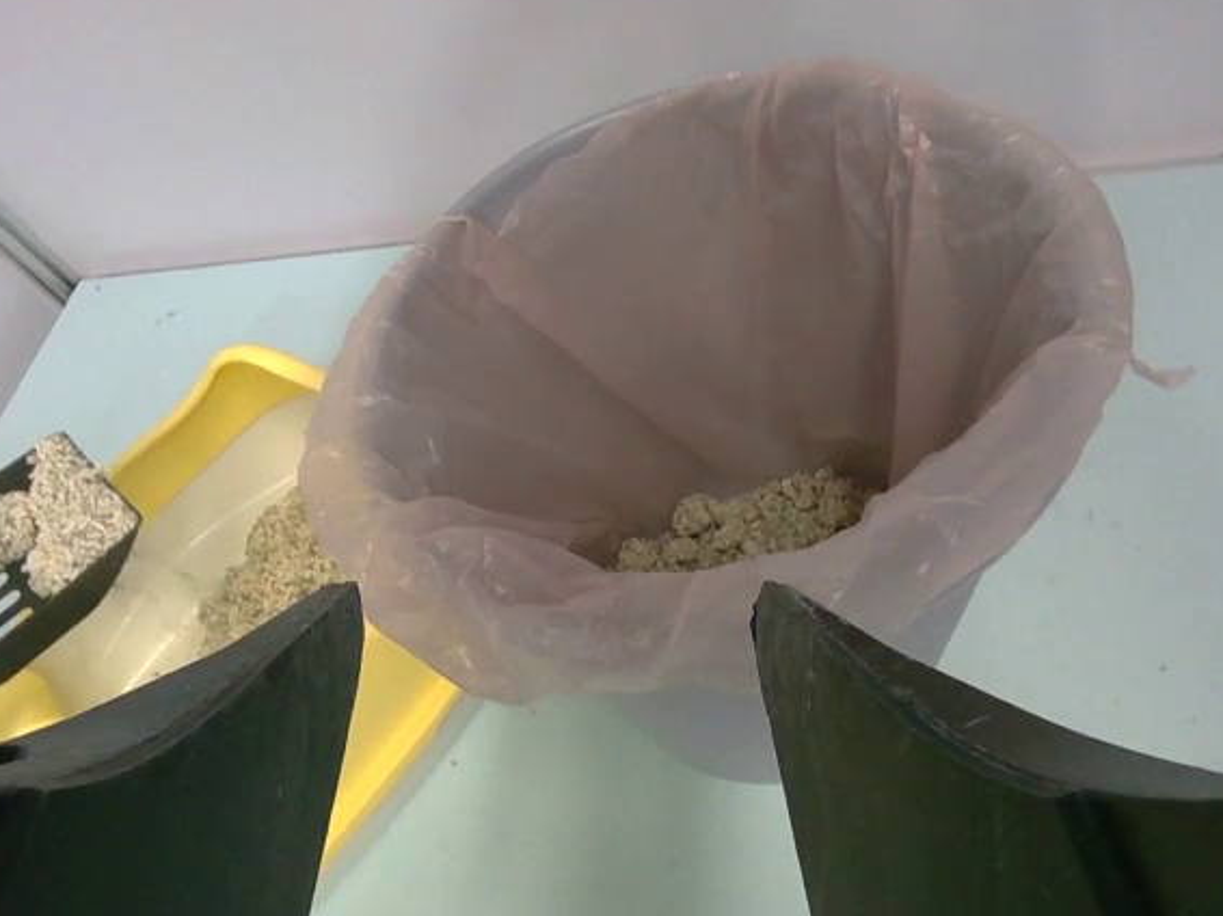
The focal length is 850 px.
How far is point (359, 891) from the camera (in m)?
0.493
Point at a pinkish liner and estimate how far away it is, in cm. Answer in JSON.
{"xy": [727, 266], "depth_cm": 38.9}
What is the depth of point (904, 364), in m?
0.347
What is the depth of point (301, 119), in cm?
69.4
